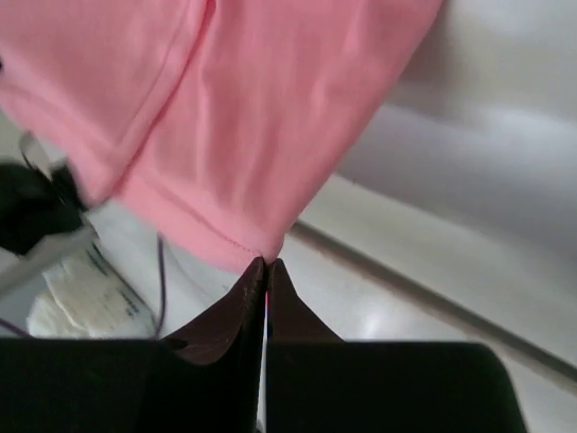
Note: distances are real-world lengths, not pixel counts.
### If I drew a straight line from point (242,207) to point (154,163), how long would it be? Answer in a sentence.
The estimated distance from point (154,163) to point (242,207) is 58 millimetres.

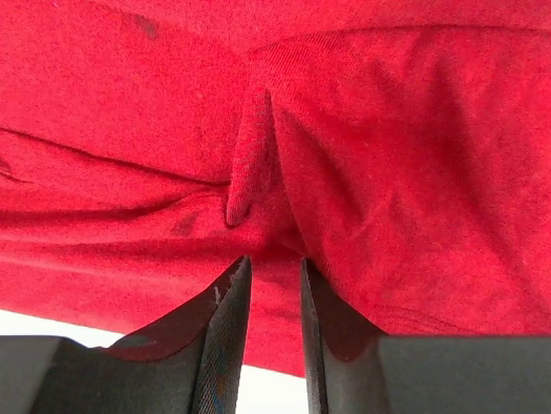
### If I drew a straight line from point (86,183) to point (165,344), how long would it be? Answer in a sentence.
The estimated distance from point (165,344) to point (86,183) is 98 millimetres.

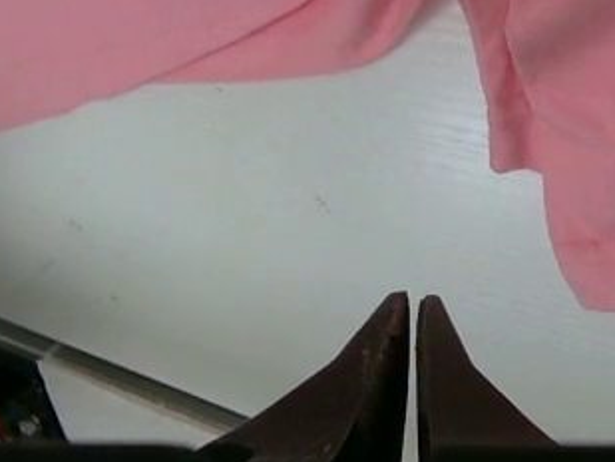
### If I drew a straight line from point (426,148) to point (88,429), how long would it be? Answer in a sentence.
The estimated distance from point (88,429) to point (426,148) is 315 millimetres.

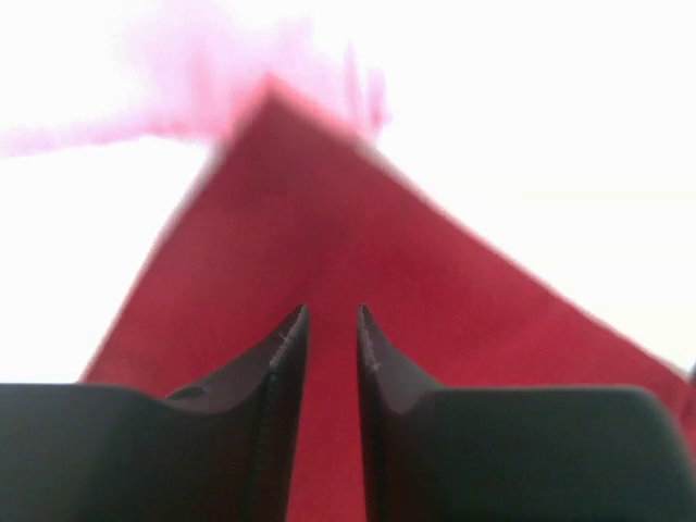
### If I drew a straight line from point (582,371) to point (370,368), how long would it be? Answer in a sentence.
The estimated distance from point (370,368) to point (582,371) is 257 millimetres.

